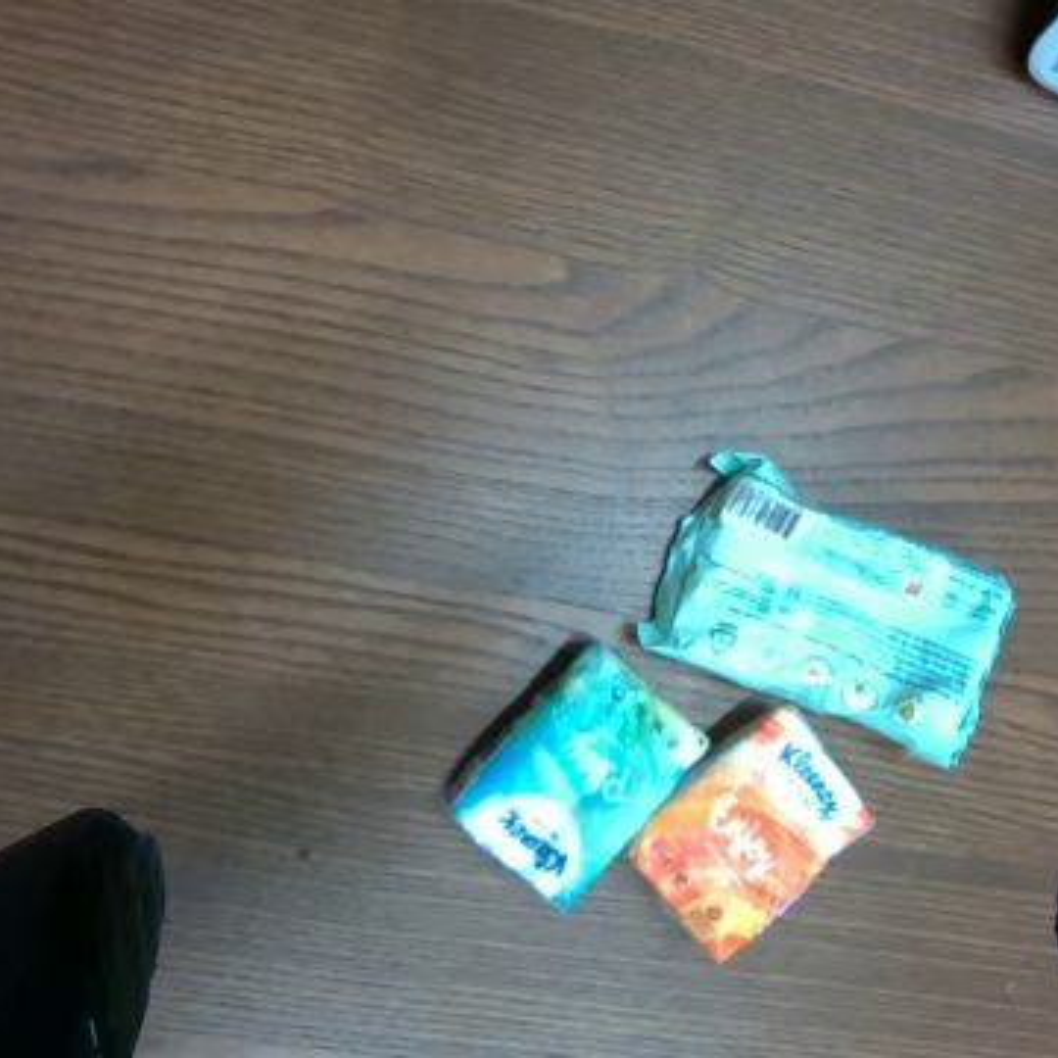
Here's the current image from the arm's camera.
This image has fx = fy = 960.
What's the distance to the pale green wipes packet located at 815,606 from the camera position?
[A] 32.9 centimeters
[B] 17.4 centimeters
A
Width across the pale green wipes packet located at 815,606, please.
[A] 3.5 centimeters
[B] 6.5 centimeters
B
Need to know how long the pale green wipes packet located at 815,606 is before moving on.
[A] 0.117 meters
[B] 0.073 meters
A
